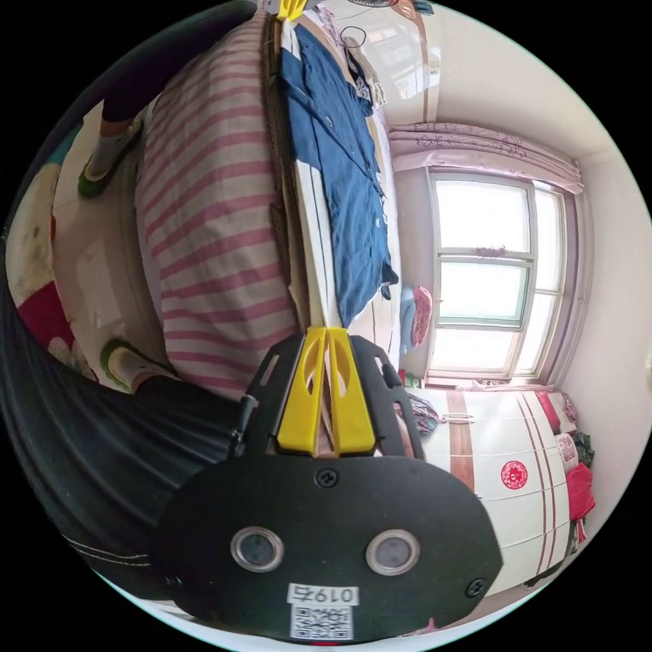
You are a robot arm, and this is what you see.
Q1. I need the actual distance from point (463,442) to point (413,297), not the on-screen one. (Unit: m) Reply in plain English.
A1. They're about 3.01 m apart.

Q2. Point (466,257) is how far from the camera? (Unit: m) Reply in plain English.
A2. 3.32 m or so.

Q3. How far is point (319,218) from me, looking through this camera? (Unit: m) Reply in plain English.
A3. It's 0.32 m away.

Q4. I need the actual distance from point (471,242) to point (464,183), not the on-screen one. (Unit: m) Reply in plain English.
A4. They're about 1.31 m apart.

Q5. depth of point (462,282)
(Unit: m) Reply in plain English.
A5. Its depth is about 3.58 m.

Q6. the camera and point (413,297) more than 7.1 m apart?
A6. No.

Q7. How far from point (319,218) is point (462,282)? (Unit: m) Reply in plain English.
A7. It's about 4.51 m.

